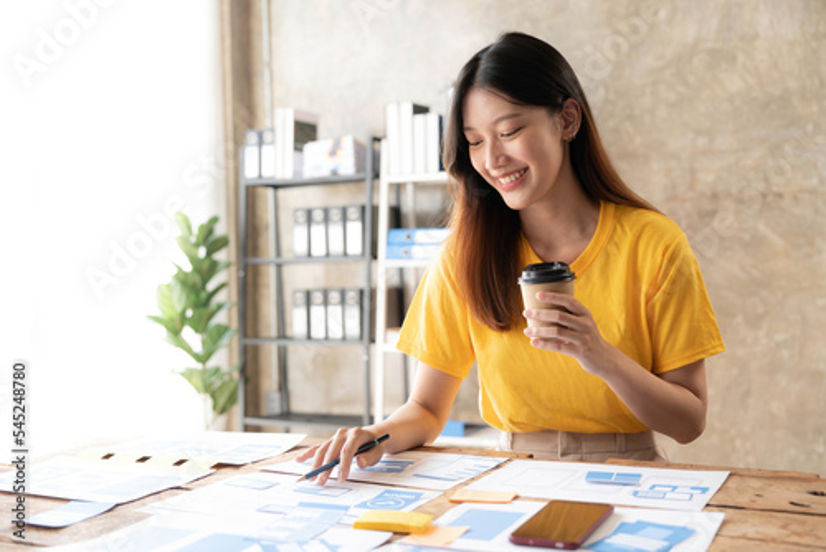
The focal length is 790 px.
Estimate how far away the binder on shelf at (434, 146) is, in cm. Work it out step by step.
Edges: (434, 113), (435, 173)
Real span ~ 27.7 cm
Span in pixels = sqrt((435 - 434)**2 + (173 - 113)**2) = 60 px
Depth = focal length * real span / span in pixels = 790 * 27.7 / 60 = 364.7 cm
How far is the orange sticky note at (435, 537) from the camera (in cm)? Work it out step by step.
Edges: (403, 537), (460, 537)
Real span ~ 6.6 cm
Span in pixels = 460 - 403 = 57 px
Depth = focal length * real span / span in pixels = 790 * 6.6 / 57 = 91.5 cm
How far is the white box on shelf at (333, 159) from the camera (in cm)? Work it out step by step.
Edges: (302, 157), (365, 154)
Real span ~ 31.0 cm
Span in pixels = sqrt((365 - 302)**2 + (157 - 154)**2) = 63 px
Depth = focal length * real span / span in pixels = 790 * 31.0 / 63 = 388.7 cm
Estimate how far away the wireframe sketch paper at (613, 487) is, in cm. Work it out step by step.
Edges: (476, 479), (716, 492)
Real span ~ 34.1 cm
Span in pixels = sqrt((716 - 476)**2 + (492 - 479)**2) = 240 px
Depth = focal length * real span / span in pixels = 790 * 34.1 / 240 = 112.2 cm
